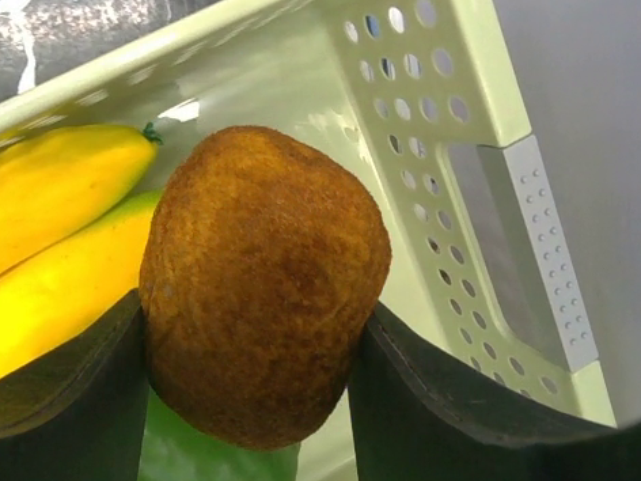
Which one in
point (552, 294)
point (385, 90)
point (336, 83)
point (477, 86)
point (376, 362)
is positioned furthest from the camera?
point (336, 83)

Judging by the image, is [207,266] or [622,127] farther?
[622,127]

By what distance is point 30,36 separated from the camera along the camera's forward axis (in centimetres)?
19.3

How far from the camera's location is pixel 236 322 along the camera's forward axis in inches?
4.49

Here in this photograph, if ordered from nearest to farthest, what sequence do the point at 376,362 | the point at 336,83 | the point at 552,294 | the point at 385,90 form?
the point at 376,362, the point at 552,294, the point at 385,90, the point at 336,83

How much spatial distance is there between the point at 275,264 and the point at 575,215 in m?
0.136

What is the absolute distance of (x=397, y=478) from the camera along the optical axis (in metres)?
0.095

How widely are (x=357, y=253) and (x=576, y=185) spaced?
11.7 centimetres

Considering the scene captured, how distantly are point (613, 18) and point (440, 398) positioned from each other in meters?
0.139

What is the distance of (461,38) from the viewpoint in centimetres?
15.8

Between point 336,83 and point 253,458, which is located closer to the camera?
point 253,458

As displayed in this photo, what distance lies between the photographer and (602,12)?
174mm

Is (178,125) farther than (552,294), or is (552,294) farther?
(178,125)

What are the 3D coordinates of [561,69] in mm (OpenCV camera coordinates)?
(76, -54, 194)

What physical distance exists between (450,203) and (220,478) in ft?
0.390

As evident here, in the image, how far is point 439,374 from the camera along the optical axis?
0.305 feet

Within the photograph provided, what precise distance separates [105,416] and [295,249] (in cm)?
4.5

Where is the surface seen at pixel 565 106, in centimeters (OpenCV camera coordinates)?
(7.9, -4.3, 19.8)

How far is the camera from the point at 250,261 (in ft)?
0.368

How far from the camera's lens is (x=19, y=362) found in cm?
17.2

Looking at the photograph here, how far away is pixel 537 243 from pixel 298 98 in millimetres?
103

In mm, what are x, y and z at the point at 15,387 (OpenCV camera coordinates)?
(-43, 21, 80)

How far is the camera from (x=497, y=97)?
0.164 metres
